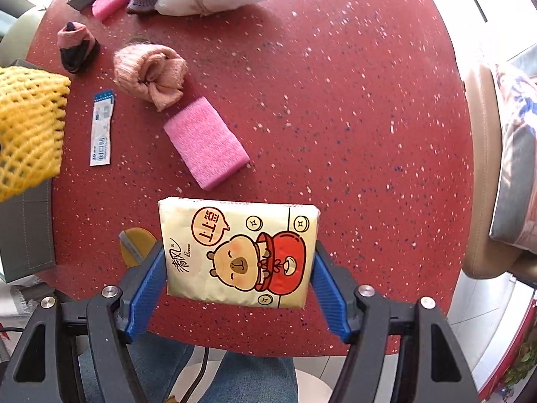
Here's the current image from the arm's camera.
* **the pink sponge at 208,148 width across:** 44 millimeters
* **true distance the pink sponge at 208,148 to the yellow tissue pack at 242,253:** 107 millimeters
* **measured depth of the pink sponge at 208,148:** 183 millimeters
